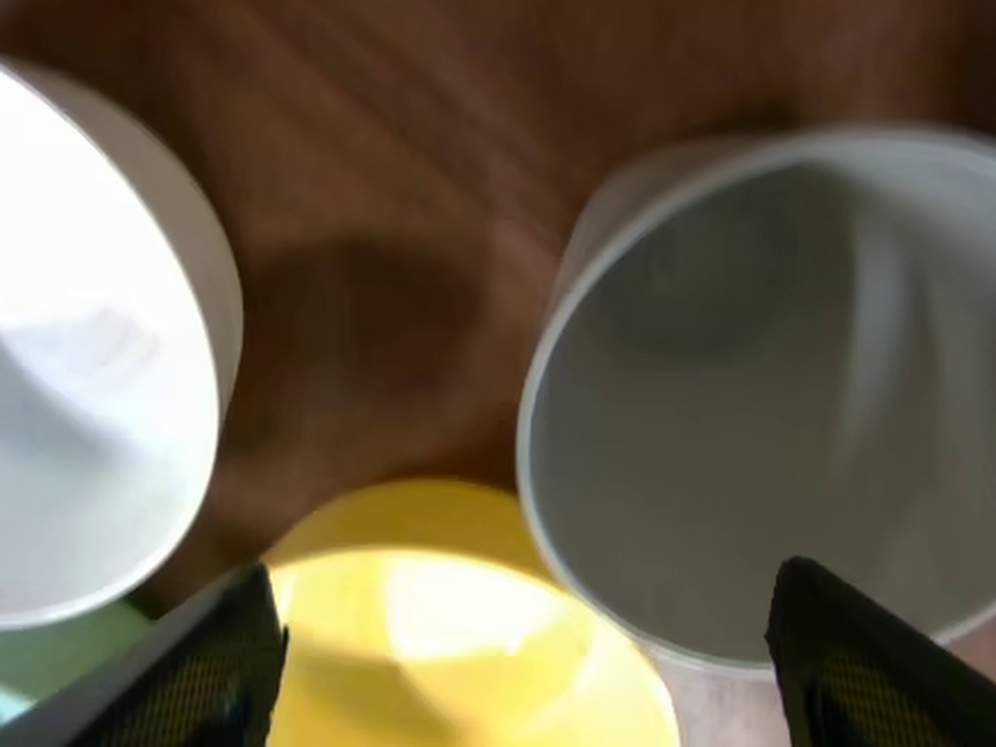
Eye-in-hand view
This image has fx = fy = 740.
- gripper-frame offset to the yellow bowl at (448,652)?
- 1.0 in to the left, 4.1 in down and 3.2 in forward.
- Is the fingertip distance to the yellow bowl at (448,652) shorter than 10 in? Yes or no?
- Yes.
